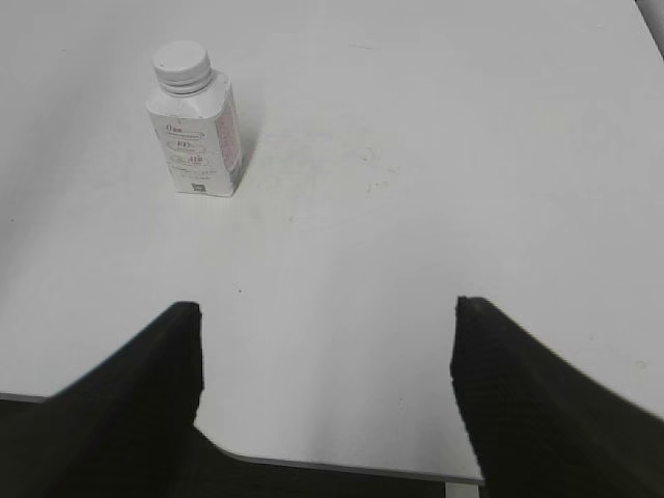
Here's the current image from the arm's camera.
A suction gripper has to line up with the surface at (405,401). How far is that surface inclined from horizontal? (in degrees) 0°
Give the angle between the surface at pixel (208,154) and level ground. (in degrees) 89°
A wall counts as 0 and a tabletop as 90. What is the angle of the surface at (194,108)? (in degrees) 41°
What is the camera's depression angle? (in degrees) 55°
